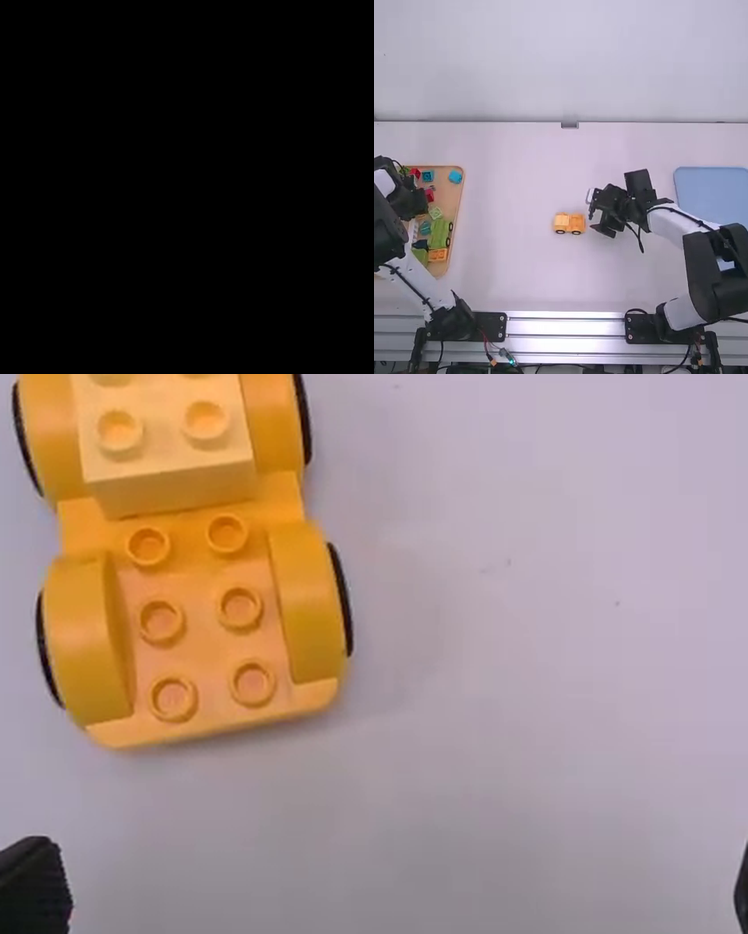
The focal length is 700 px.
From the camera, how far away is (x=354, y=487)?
0.18 m

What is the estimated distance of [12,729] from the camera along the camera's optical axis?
0.16m

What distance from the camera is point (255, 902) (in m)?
0.16

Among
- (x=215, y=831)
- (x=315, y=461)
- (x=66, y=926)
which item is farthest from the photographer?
(x=315, y=461)

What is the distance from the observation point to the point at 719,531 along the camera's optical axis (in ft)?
0.63

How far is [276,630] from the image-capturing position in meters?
0.15

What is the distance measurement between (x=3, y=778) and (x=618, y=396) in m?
0.19

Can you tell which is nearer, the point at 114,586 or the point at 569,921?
the point at 114,586

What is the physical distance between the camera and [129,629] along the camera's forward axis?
5.63 inches

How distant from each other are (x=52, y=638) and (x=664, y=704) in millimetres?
144

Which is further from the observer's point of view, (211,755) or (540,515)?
(540,515)

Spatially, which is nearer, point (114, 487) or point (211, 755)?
point (114, 487)

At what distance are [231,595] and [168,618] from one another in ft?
0.04

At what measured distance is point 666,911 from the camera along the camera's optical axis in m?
0.17

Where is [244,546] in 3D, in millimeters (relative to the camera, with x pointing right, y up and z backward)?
(-27, 23, -146)

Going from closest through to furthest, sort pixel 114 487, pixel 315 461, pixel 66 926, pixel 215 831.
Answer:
pixel 66 926 < pixel 114 487 < pixel 215 831 < pixel 315 461

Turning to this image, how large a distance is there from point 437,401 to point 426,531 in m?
0.04

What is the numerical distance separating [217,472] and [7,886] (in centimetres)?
8.4

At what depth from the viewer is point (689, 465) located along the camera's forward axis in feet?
0.64

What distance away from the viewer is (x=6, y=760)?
0.16 metres

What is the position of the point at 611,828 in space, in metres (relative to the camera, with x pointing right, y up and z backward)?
(0.058, -0.042, -0.170)

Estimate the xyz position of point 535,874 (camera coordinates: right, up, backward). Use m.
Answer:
(0.038, -0.052, -0.166)
